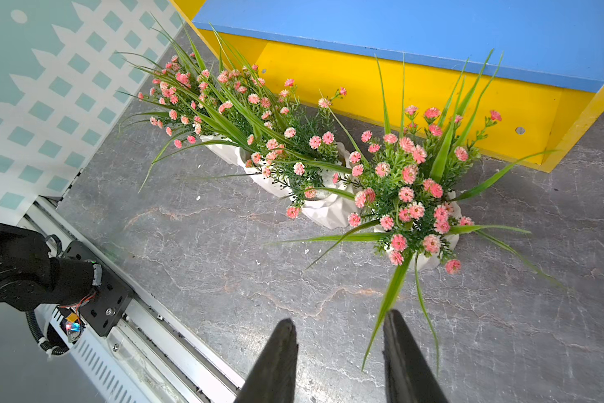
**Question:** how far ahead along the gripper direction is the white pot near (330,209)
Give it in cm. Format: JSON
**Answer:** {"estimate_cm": 21.2}

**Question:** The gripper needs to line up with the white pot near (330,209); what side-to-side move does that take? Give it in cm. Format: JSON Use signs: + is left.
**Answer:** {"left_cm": 0.6}

